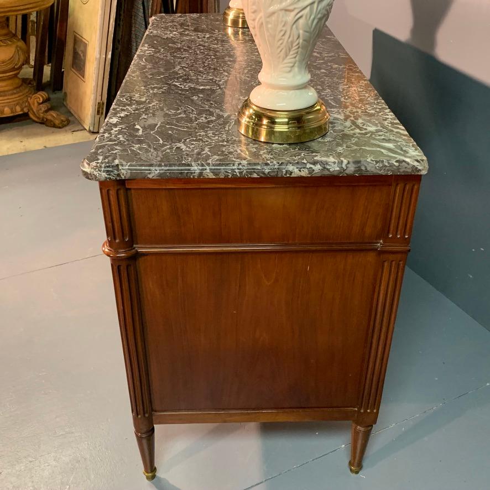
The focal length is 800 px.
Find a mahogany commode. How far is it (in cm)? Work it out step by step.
Position in the image: (251, 240)
Edges: (208, 18), (354, 469)
Apparent size = sqrt((354 - 208)^2 + (469 - 18)^2) = 474 px
Actual size ≈ 81.7 cm
Depth = focal length * actual size / apparent size = 800 * 81.7 / 474 = 137.9 cm
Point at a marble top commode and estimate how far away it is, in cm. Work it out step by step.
Position in the image: (211, 97)
Edges: (114, 103), (405, 130)
Apparent size = sqrt((405 - 114)^2 + (130 - 103)^2) = 292 px
Actual size ≈ 50.5 cm
Depth = focal length * actual size / apparent size = 800 * 50.5 / 292 = 138.4 cm
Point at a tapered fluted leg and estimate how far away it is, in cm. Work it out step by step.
Position in the image: (130, 315)
Edges: (113, 182), (150, 479)
Apparent size = sqrt((150 - 113)^2 + (479 - 182)^2) = 299 px
Actual size ≈ 51.4 cm
Depth = focal length * actual size / apparent size = 800 * 51.4 / 299 = 137.5 cm
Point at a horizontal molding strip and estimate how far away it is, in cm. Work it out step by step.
Position in the image: (270, 248)
Edges: (137, 248), (407, 246)
Apparent size = sqrt((407 - 137)^2 + (248 - 246)^2) = 270 px
Actual size ≈ 44.7 cm
Depth = focal length * actual size / apparent size = 800 * 44.7 / 270 = 132.4 cm
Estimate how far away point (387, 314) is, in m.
1.41
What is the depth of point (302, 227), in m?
1.31
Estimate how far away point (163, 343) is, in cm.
144.5
